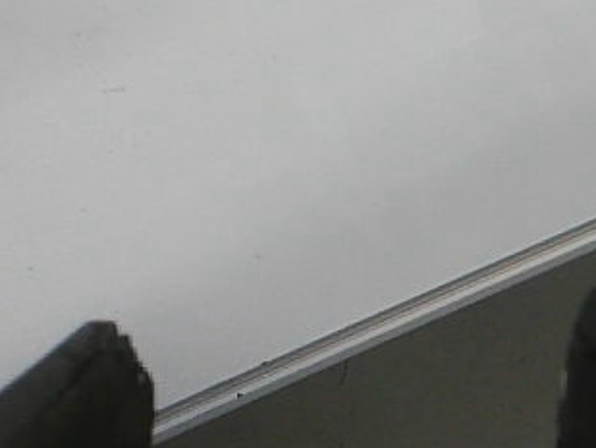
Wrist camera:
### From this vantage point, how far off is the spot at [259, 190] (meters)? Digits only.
0.380

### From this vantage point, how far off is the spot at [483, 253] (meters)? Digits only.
0.430

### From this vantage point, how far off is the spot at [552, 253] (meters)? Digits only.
0.437

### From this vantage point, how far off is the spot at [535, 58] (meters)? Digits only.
0.370

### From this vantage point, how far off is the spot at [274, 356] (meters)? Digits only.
0.441

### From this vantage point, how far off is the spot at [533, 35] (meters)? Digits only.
0.363

